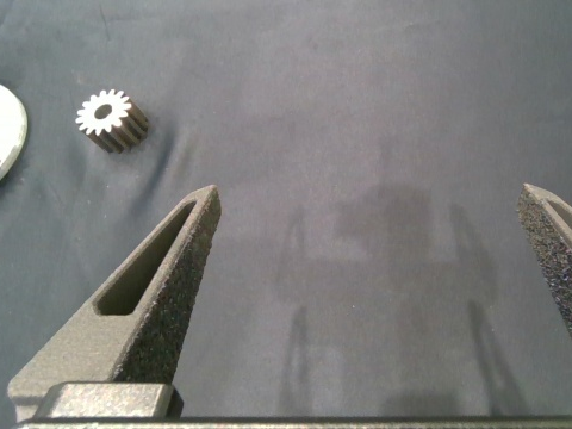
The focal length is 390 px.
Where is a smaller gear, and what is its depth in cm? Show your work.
Location: (111, 119)
Edges: (89, 99), (135, 144)
Size in pixels = sqrt((135 - 89)**2 + (144 - 99)**2) = 64 px
Physical size ~ 4.7 cm
Distance from the camera = focal length * physical size / size in pixels = 390 * 4.7 / 64 = 28.6 cm
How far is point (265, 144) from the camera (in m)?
0.28
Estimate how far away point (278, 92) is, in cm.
30.2
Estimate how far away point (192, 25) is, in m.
0.35
